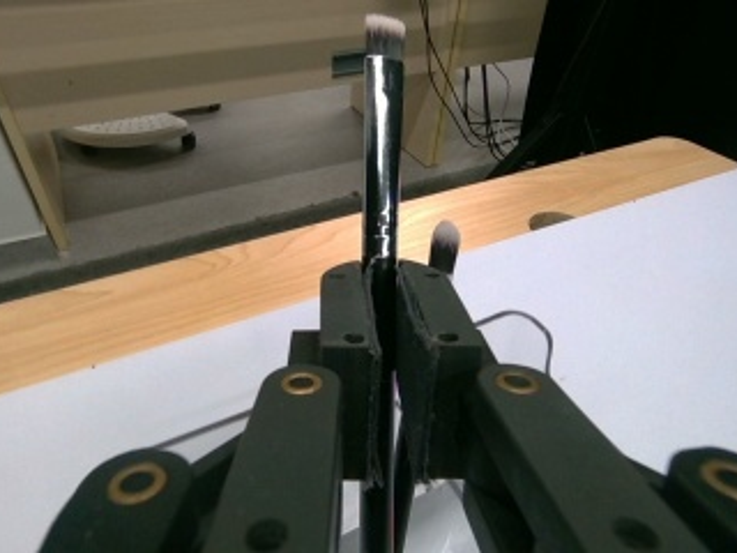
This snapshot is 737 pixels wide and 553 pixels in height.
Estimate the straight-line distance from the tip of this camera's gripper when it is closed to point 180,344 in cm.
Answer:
18.4

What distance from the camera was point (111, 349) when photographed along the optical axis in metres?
0.281

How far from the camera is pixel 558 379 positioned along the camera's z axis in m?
0.266

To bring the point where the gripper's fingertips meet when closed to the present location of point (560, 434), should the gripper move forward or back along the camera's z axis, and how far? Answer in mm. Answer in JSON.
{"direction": "back", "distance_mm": 52}

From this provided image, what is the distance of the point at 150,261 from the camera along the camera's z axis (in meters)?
1.263

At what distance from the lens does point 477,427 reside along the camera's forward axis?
7.3 centimetres

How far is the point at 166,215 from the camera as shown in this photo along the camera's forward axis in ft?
4.643

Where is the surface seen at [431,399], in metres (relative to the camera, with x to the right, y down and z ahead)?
(0.010, 0.019, 0.079)

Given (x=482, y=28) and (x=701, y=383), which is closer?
(x=701, y=383)

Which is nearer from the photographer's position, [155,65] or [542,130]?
[155,65]

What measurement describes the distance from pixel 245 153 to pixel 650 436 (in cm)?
166.7

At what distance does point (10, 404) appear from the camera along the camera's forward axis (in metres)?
0.226

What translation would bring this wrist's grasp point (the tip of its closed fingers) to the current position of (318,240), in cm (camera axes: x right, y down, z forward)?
(-3.9, -3.4, 26.1)

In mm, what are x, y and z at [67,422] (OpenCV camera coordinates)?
(-141, 68, 223)

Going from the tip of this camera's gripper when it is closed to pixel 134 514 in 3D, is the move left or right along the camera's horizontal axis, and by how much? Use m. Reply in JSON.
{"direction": "left", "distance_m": 0.025}

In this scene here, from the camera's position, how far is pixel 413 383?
3.34 inches

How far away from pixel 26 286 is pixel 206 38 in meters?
0.744

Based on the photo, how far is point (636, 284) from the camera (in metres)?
0.330

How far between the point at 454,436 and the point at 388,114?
57 millimetres

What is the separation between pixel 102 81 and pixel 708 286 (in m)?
1.206

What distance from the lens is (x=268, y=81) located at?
1.302 m

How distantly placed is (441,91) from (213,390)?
4.930 ft

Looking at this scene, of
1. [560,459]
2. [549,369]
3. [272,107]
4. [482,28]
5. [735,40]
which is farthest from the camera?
[272,107]

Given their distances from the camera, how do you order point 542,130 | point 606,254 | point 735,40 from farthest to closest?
point 542,130
point 735,40
point 606,254

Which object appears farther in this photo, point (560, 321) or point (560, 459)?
point (560, 321)

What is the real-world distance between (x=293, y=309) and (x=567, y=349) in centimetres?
15.4

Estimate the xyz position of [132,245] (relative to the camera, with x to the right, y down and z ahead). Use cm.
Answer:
(-63.9, -8.5, 130.4)
